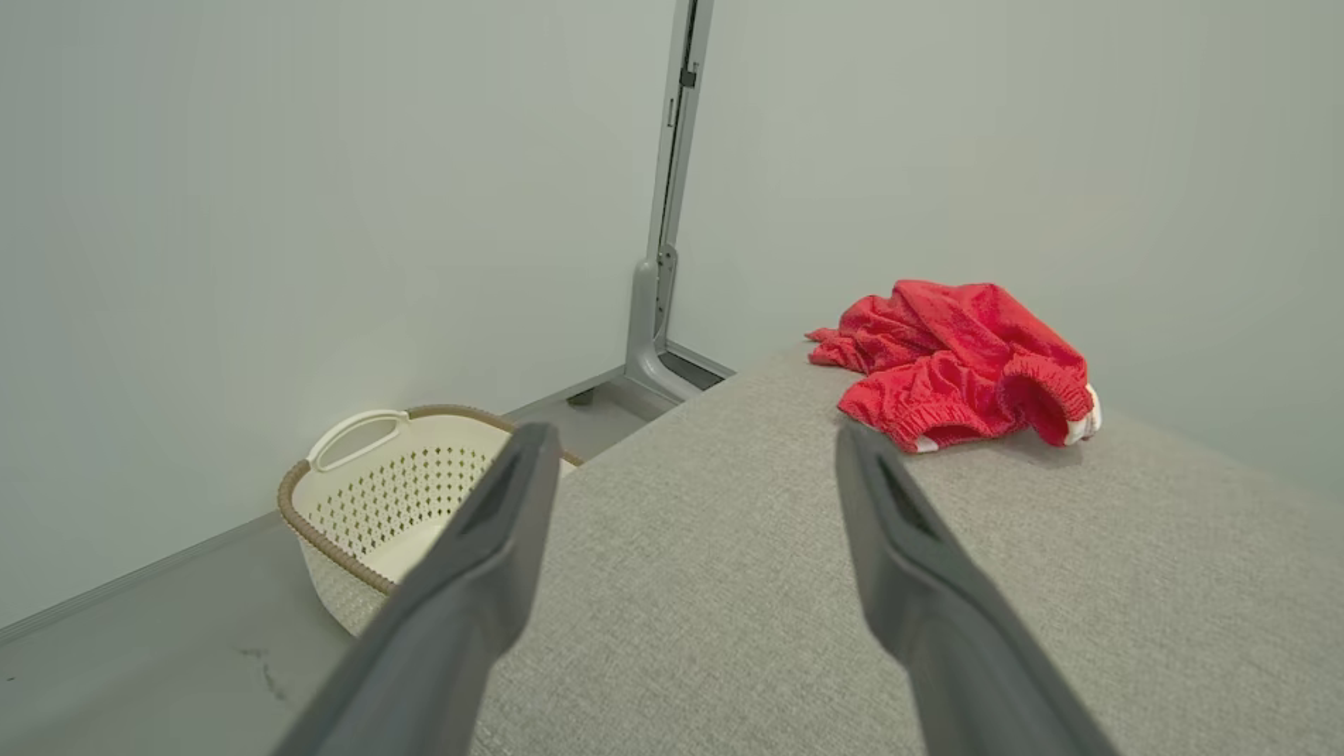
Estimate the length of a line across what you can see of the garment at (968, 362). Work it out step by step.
Real size ≈ 15.4 cm
Edges: (850, 368), (1083, 358)
Apparent size = √((1083 - 850)² + (368 - 358)²) = 233 px
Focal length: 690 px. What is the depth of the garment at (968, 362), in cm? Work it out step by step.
Distance = focal length · real size / apparent size = 690 · 15.4 / 233 = 45.6 cm
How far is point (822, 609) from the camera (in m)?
0.30
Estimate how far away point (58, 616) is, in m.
0.56
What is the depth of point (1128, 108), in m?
0.69
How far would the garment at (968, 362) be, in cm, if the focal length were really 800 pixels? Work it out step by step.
Distance = focal length · real size / apparent size = 800 · 15.4 / 233 = 52.9 cm
